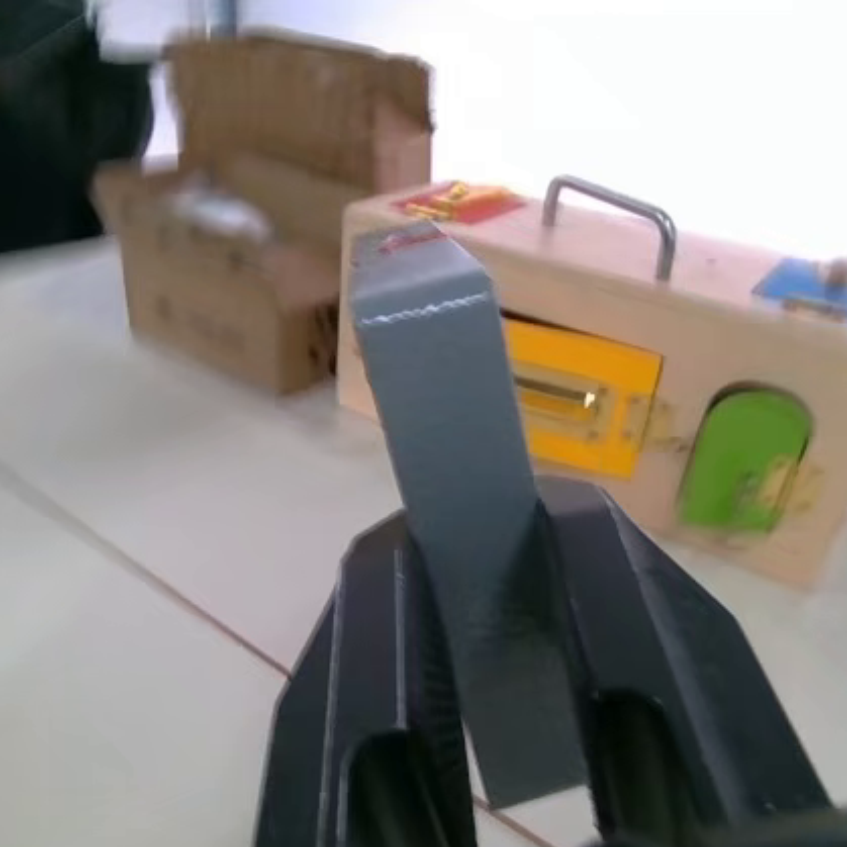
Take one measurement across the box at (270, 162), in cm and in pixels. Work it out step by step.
Physical size ≈ 23.5 cm
Edges: (177, 349), (330, 43)
Size in the image = √((330 − 177)² + (349 − 43)²) = 342 px
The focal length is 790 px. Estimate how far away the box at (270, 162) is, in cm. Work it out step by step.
Depth = focal length × physical size ÷ size in the image = 790 × 23.5 ÷ 342 = 54.3 cm
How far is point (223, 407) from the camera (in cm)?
49.9
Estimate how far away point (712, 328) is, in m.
0.382
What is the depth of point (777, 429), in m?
0.382
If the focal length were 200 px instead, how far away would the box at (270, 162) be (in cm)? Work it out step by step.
Depth = focal length × physical size ÷ size in the image = 200 × 23.5 ÷ 342 = 13.7 cm
